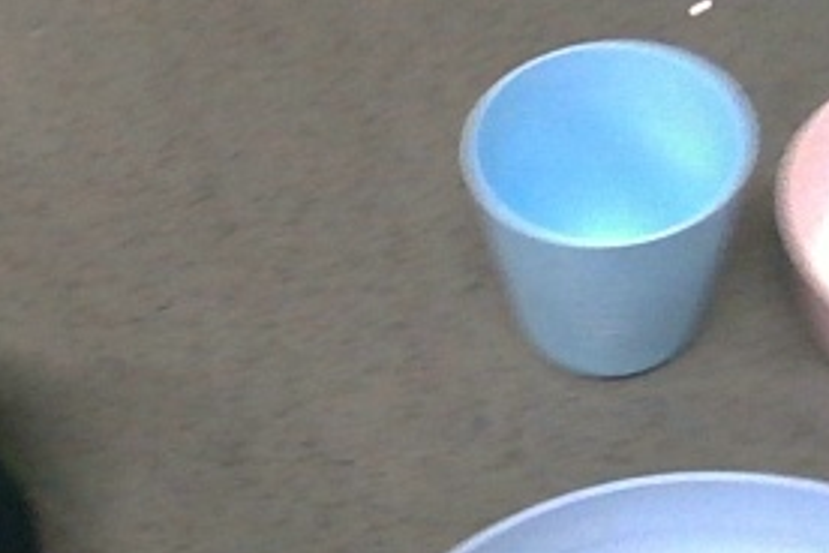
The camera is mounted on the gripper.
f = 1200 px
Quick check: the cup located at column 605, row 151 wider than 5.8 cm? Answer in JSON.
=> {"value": true}
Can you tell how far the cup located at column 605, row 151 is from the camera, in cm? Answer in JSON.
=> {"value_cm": 37.0}
